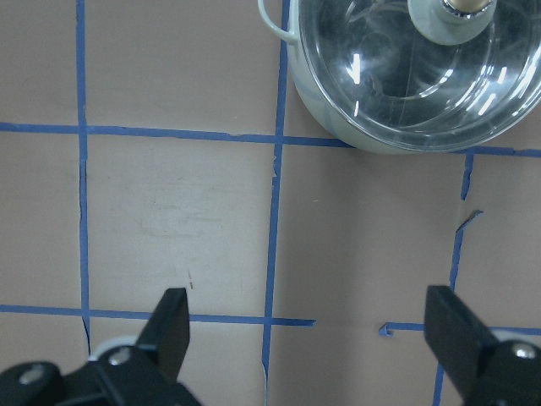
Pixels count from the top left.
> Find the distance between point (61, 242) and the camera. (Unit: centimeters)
Looks like 50 centimeters.
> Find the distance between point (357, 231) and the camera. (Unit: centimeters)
Looks like 50 centimeters.
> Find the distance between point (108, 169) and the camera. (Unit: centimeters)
Looks like 49 centimeters.
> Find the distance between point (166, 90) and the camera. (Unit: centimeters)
Looks like 47 centimeters.
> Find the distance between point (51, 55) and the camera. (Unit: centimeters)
Looks like 46 centimeters.
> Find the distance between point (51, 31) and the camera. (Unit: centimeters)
Looks like 46 centimeters.
